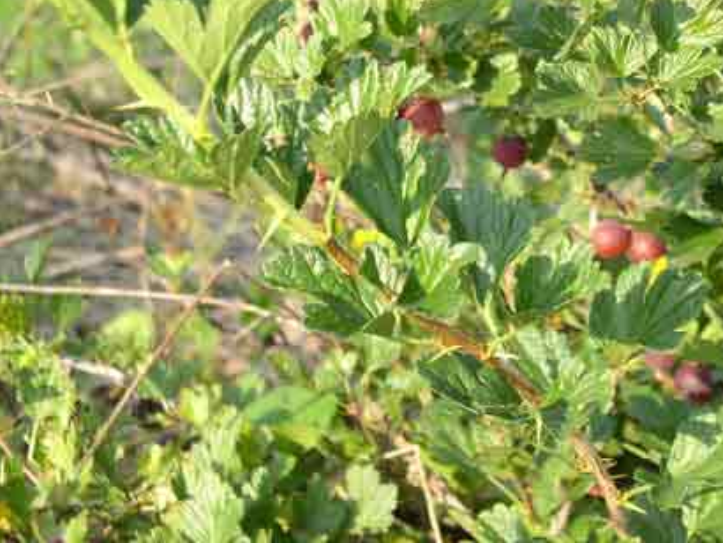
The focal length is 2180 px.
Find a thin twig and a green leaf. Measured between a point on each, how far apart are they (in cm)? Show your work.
Thin twig: pixel (150, 365), depth ≈ 77.7 cm
Green leaf: pixel (212, 25), depth ≈ 60.2 cm
Offset in the image plane ≈ 12.5 cm
Depth offset = 77.7 - 60.2 = 17.5 cm
Total distance = sqrt(offset in the image plane^2 + depth offset^2) = sqrt(12.5^2 + 17.5^2) = 21.5 cm
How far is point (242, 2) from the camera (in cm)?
59.8
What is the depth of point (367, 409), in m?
0.90
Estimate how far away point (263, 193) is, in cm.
62.9
